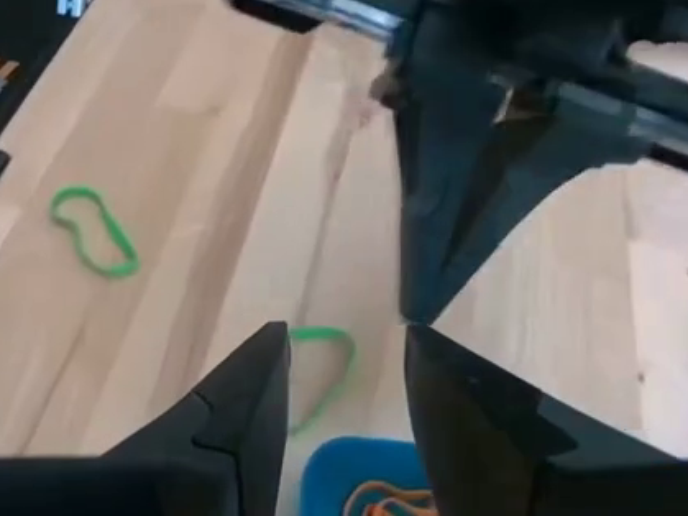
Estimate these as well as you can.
Looking through the camera, the point at (511, 56) is about 15 centimetres away.
The camera is separated from the point at (265, 86) by 39 centimetres.
The camera is separated from the point at (376, 255) by 33 centimetres.
